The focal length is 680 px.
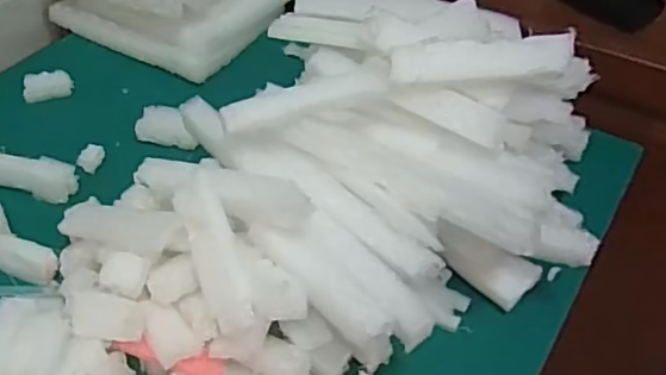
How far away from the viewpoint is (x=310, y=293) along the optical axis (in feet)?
1.472

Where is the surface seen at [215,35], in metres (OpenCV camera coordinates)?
(-0.130, -0.167, 0.726)

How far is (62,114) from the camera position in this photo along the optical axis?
0.658 meters

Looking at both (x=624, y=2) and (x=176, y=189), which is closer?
(x=176, y=189)

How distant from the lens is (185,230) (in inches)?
17.78

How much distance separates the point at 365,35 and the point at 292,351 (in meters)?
0.240

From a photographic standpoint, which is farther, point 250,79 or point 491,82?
point 250,79

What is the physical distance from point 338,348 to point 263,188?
129 millimetres

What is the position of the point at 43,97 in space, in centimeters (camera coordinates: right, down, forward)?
(-30.4, -9.3, 66.8)

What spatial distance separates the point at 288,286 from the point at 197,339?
73mm

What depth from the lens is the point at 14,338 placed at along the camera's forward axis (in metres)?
0.427

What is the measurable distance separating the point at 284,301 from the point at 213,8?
0.396 metres

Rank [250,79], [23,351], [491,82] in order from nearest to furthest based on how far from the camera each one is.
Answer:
[23,351] → [491,82] → [250,79]

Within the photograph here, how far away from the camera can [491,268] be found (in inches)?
21.71

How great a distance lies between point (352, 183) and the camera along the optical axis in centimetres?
48.8

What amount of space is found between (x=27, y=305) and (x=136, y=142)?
23.6cm

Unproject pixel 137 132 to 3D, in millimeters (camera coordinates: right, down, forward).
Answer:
(-189, -51, 633)

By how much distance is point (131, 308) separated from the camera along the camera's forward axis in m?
0.447

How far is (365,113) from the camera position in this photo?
52.2 cm

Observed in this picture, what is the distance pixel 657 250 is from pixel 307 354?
22.15 inches

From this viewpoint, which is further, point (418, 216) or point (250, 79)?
point (250, 79)

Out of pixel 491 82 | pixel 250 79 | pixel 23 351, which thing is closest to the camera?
pixel 23 351

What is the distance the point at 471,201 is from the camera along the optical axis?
480 mm
